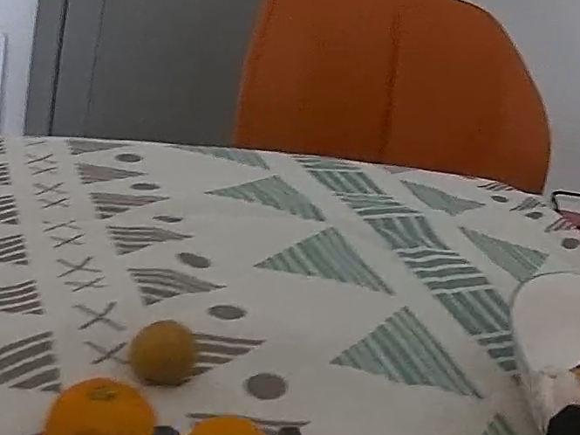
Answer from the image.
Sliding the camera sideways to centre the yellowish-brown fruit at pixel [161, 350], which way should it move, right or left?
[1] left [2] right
1
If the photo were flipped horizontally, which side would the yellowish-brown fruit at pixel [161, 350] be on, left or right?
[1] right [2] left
1
